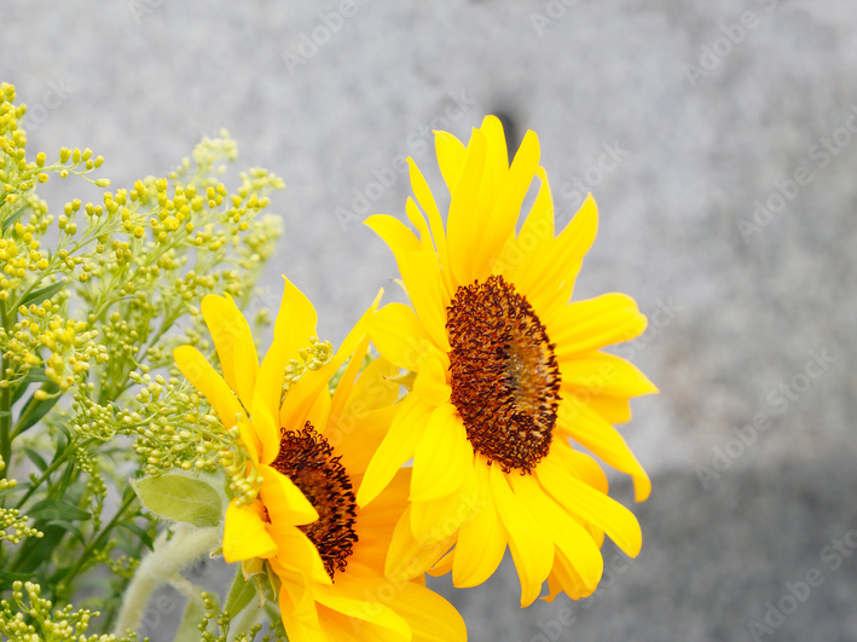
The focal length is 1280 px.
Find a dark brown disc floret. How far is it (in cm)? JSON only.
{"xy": [502, 374], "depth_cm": 33.0}
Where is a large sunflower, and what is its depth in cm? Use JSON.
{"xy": [503, 381], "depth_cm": 32.9}
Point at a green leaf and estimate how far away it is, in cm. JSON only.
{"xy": [180, 498], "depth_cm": 29.1}
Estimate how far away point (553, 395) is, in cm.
33.9
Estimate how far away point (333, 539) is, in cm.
30.8
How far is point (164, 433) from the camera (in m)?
0.283
